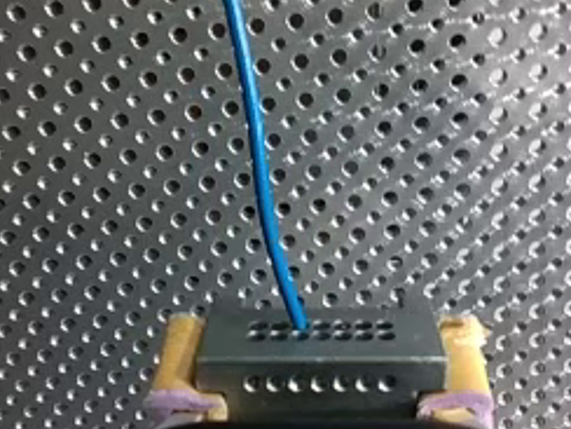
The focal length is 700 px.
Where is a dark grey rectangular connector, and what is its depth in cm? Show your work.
Location: (354, 366)
Edges: (197, 361), (445, 358)
Apparent size = √((445 - 197)² + (361 - 358)²) = 248 px
Real size ≈ 3.9 cm
Distance = focal length × real size / apparent size = 700 × 3.9 / 248 = 11.0 cm
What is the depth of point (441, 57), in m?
0.361
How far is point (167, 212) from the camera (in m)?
0.398
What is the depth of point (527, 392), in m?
0.438
